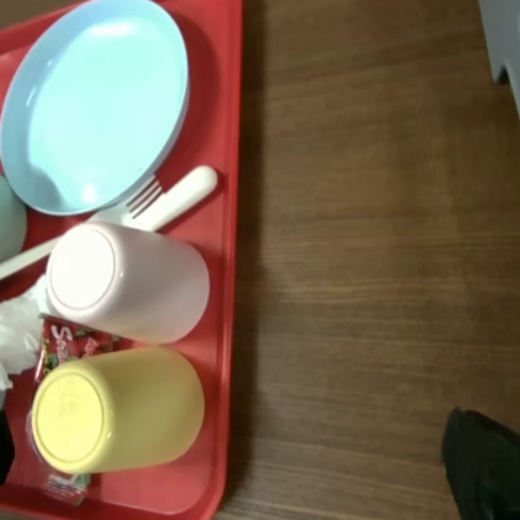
The white cup at pixel (126,274) — how long is it? Round it.
10 cm
So how long's the yellow cup at pixel (118,406)? Round it.
10 cm
What does the yellow cup at pixel (118,406) measure across? Round it.
6 cm
Width across the white cup at pixel (126,274), please. Round it.
6 cm
The plate at pixel (94,105) or the white cup at pixel (126,274): which one is nearer the camera?
the white cup
